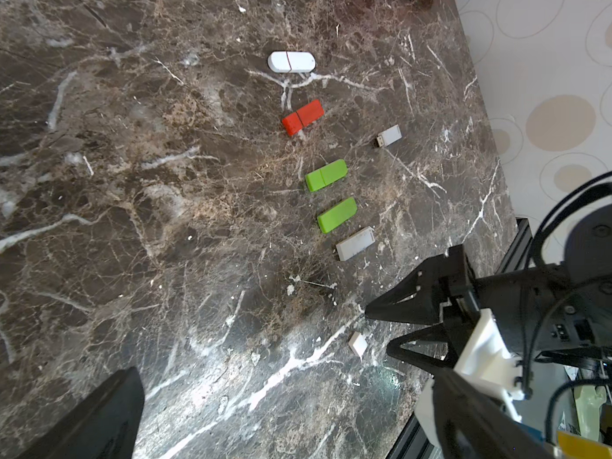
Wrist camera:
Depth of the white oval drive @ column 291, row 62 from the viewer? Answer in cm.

Roughly 29.6 cm.

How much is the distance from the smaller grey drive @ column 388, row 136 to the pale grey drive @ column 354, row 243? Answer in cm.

Roughly 15.2 cm.

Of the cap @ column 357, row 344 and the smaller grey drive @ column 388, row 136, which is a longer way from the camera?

The smaller grey drive.

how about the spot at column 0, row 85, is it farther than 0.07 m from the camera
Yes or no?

Yes.

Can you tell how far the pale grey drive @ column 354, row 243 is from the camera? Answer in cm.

Roughly 33.6 cm.

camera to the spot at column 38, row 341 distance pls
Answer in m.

Roughly 0.162 m.

